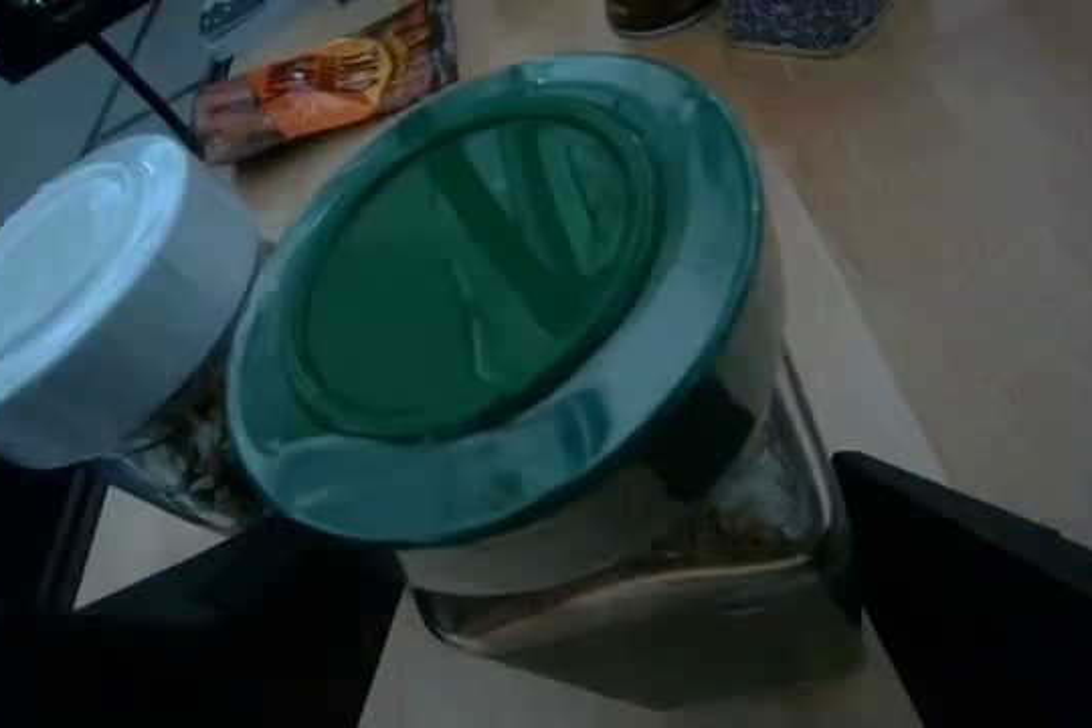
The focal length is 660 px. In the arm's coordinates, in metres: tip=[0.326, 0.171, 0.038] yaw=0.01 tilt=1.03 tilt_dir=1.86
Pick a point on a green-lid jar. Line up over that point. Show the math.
Green-lid jar: pixel (514, 282)
Going straight down, the gripper lands at: (622, 477)
Offset right in the picture: about 0.010 m (as if seen from straight overhead; perspective puts the point's pixel left of the landing spot)
Offset up in the picture: about -0.008 m (as if seen from straight overhead; perspective puts the point's pixel above the landing spot)
Picture right, in the arm's axes = (cos(yaw), sin(yaw)) = (cos(0.01), sin(0.01)) = (1.000, 0.010)
Picture up, in the arm's axes = (-sin(yaw), cos(yaw)) = (-0.010, 1.000)
Move = offset right * picture right + offset up * picture up = 0.010 * (1.000, 0.010) + (-0.008) * (-0.010, 1.000) = (0.010, -0.008) m
Goal = tip + move = (0.326, 0.171) + (0.010, -0.008) = (0.336, 0.163) m
Length of the move = sqrt(0.010^2 + (-0.008)^2) = 0.013 m
Lined up before the move (within 0.02 m)? 0.013 < 0.02, so yes
